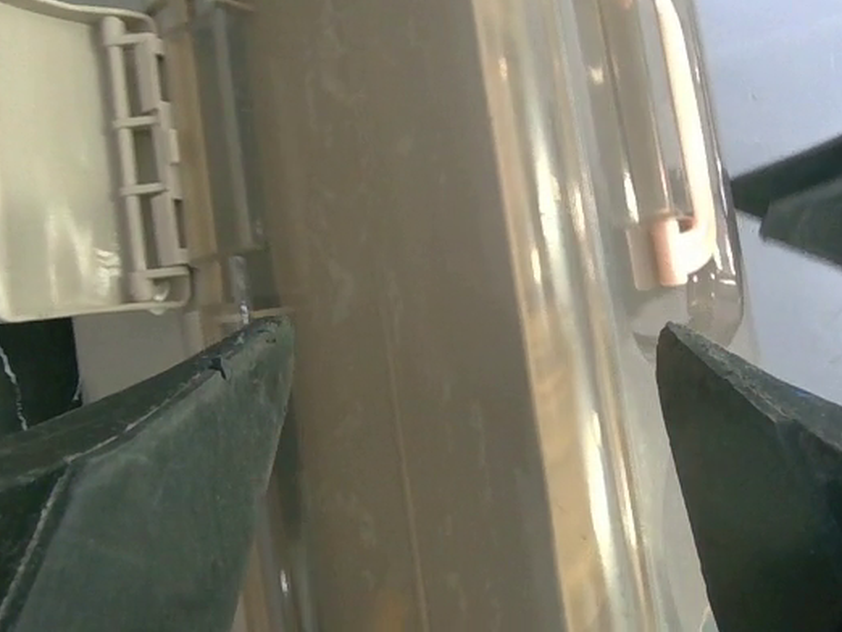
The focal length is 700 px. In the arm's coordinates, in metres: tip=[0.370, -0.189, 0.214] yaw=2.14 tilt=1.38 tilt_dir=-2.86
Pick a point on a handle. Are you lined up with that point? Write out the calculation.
Handle: pixel (683, 232)
Where the gripper would land if it went straight down: (26, 401)
Gap right in the image ≈ 0.102 m
Gap up in the image ≈ 0.054 m
Image right, in the arm's axes = (cos(yaw), sin(yaw)) = (cos(2.14), sin(2.14)) = (-0.539, 0.842)
Image up, in the arm's axes = (-sin(yaw), cos(yaw)) = (-0.842, -0.539)
Move = gap right × image right + gap up × image up = 0.102 × (-0.539, 0.842) + 0.054 × (-0.842, -0.539) = (-0.100, 0.057) m
Target = tip + move = (0.370, -0.189) + (-0.100, 0.057) = (0.270, -0.132) m
Length of the move = √((-0.100)² + 0.057²) = 0.115 m
Lined up (within 0.02 m)? 0.115 ≥ 0.02, so no
